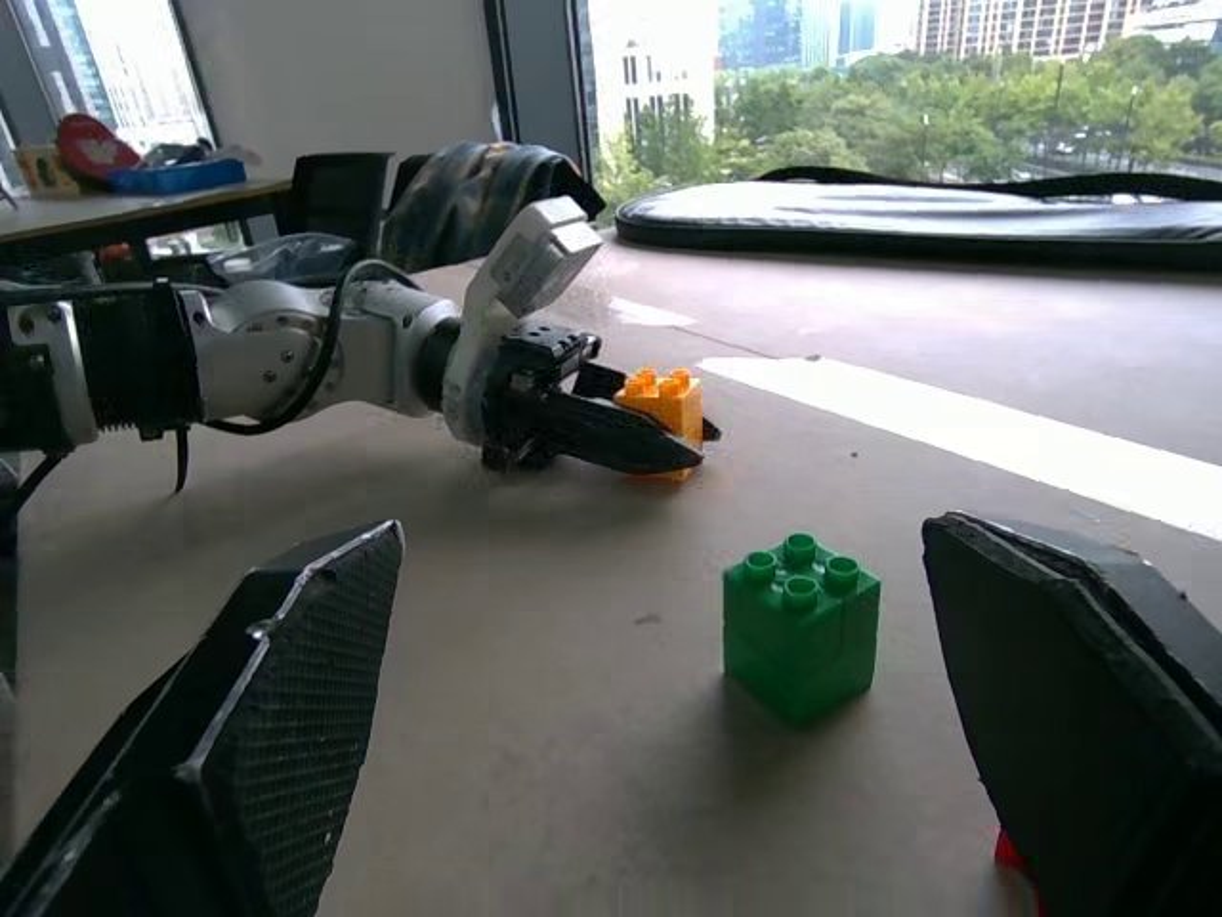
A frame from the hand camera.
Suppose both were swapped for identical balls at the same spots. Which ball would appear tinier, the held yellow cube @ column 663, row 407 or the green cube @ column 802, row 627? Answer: the held yellow cube
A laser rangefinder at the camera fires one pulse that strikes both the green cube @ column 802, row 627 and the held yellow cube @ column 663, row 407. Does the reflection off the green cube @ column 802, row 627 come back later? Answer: no
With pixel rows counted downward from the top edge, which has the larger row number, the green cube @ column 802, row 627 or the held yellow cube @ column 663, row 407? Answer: the green cube
